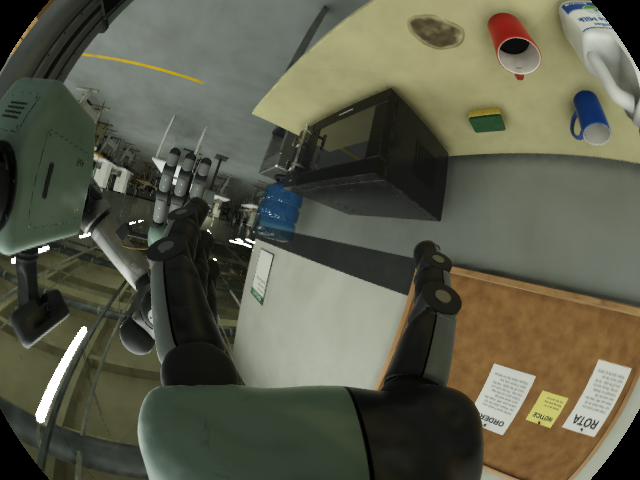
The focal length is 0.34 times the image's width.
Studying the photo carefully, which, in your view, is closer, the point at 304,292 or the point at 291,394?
the point at 291,394

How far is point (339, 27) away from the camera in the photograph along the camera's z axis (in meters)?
0.295

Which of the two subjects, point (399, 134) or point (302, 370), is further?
point (302, 370)

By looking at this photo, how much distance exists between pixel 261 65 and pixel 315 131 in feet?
4.547

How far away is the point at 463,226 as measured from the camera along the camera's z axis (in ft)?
2.026

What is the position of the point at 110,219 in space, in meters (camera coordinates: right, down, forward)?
(-0.570, -0.056, 0.396)

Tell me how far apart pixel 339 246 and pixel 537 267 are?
88.0cm

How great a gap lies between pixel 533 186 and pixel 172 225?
31.97 inches

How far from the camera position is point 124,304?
13.273ft

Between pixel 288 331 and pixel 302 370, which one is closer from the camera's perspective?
pixel 302 370

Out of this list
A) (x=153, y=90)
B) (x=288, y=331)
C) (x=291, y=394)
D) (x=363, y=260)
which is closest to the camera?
(x=291, y=394)

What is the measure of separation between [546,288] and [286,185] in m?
0.906

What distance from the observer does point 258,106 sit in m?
0.686

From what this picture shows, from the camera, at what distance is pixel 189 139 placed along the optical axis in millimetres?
3426

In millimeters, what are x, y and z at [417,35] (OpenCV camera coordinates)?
(190, -399, 260)

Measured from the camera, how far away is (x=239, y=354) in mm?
1941

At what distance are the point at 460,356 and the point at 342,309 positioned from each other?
0.581 metres

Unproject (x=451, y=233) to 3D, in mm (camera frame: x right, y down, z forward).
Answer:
(448, -22, 650)

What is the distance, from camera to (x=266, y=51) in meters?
1.211

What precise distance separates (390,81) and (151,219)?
1881.9cm

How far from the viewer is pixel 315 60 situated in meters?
0.415

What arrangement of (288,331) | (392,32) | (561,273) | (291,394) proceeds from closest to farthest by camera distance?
(291,394), (392,32), (561,273), (288,331)

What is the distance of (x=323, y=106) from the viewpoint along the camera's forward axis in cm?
62.2
